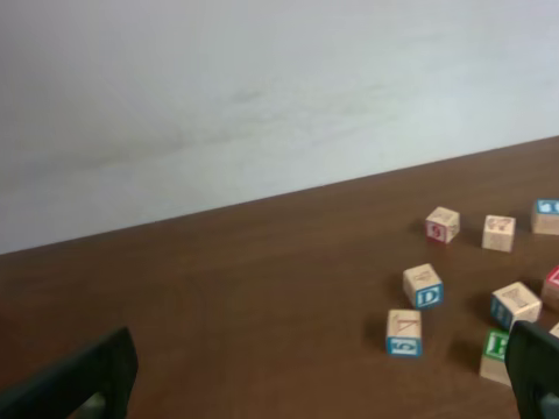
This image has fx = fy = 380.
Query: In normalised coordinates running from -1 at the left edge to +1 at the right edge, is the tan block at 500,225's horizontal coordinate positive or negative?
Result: Positive.
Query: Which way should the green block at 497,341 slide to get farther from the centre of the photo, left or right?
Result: Right.
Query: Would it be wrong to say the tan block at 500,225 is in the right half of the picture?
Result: No.
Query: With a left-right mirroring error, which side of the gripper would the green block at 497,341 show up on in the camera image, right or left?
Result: Left.
